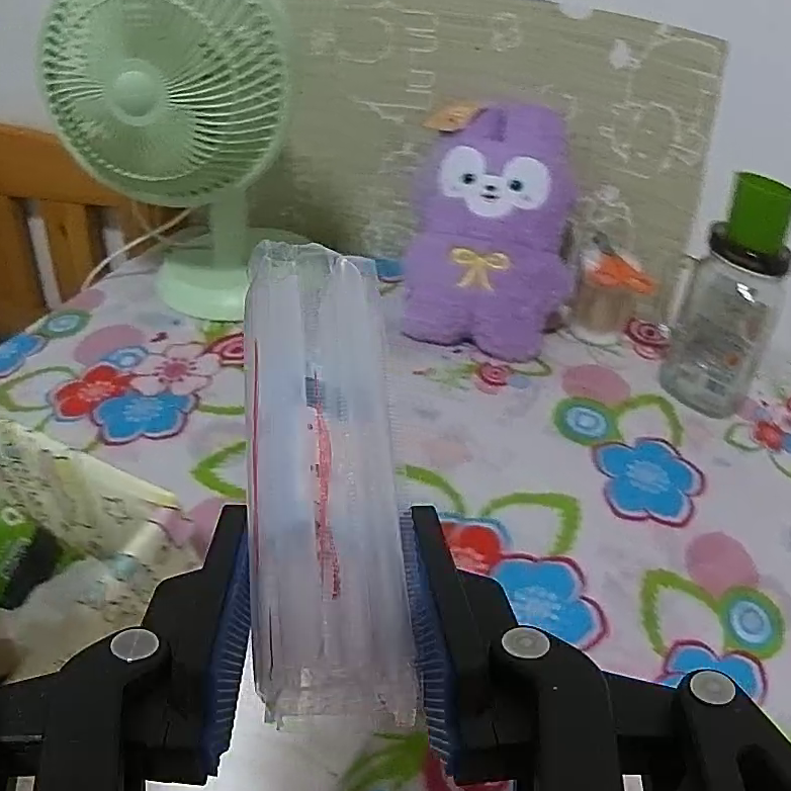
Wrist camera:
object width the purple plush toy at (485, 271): 4.7 inches.
